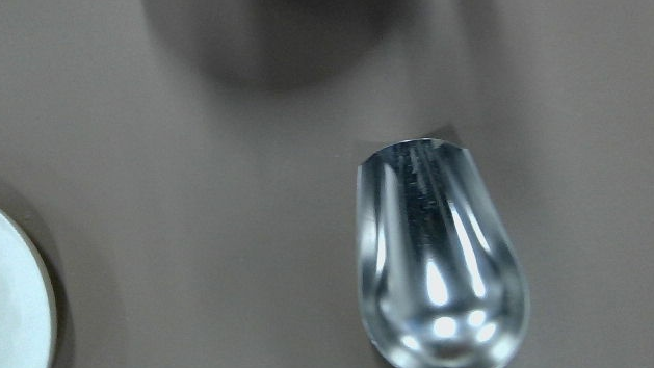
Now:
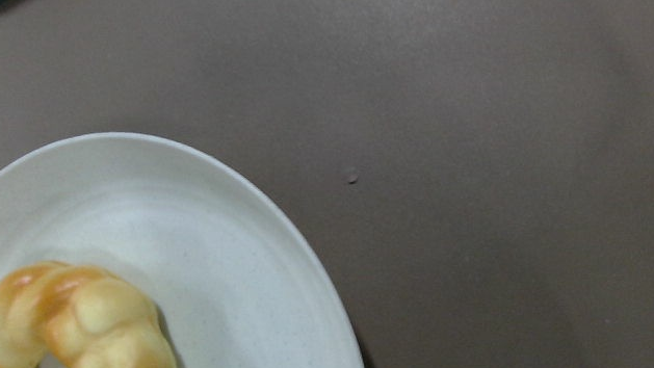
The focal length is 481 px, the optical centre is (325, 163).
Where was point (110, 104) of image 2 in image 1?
out of view
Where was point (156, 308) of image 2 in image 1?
out of view
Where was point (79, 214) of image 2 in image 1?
out of view
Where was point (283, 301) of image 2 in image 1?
out of view
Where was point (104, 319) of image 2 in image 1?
out of view
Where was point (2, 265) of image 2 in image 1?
out of view
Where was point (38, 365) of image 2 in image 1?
out of view
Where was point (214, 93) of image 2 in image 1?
out of view
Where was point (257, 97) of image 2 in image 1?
out of view
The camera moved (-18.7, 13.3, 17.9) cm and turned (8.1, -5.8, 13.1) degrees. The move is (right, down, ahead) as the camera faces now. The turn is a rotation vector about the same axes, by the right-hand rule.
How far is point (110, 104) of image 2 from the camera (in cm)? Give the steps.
In image 1: out of view, so can't triangulate
Depth by eye ≈ 22.5 cm
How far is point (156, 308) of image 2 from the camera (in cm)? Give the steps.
In image 1: out of view, so can't triangulate
Depth by eye ≈ 19.3 cm
